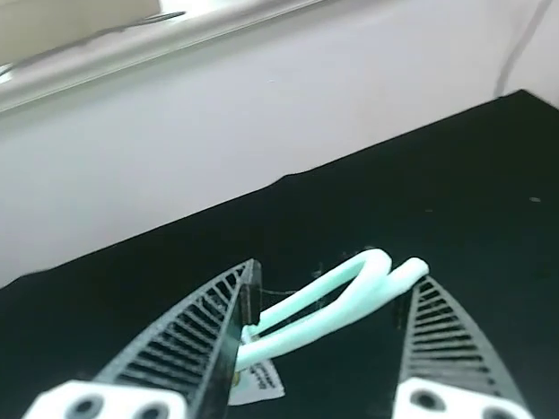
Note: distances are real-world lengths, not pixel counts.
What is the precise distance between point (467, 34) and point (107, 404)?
67.6 cm

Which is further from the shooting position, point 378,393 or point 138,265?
point 138,265

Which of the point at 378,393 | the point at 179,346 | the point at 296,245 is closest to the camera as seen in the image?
the point at 179,346

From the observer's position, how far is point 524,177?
1.625 feet

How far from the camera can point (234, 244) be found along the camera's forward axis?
0.549m

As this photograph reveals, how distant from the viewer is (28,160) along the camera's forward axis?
0.464m

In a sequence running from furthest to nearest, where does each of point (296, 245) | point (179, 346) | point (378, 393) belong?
1. point (296, 245)
2. point (378, 393)
3. point (179, 346)

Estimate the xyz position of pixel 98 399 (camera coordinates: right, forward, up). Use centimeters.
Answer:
(-3.3, 7.5, -3.5)

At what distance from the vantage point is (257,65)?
1.626 ft

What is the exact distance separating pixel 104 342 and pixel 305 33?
0.450 m

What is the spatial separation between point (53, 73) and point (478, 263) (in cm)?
48.0

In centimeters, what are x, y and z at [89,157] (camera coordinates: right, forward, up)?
(-22.9, 49.0, 6.3)

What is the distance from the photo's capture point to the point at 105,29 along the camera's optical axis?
0.405 metres

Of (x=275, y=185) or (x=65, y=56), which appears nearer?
(x=65, y=56)

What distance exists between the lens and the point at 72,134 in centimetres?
46.2

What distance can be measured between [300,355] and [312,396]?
0.042 meters

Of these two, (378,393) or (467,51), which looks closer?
(378,393)

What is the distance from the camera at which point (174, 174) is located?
55.0 cm

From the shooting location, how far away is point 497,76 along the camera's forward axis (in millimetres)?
653

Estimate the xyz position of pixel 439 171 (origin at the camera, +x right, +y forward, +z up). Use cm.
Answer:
(21.1, 54.0, 5.0)

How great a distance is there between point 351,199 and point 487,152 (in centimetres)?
18.8

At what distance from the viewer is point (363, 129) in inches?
24.60

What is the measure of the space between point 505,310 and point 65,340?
20.05 inches
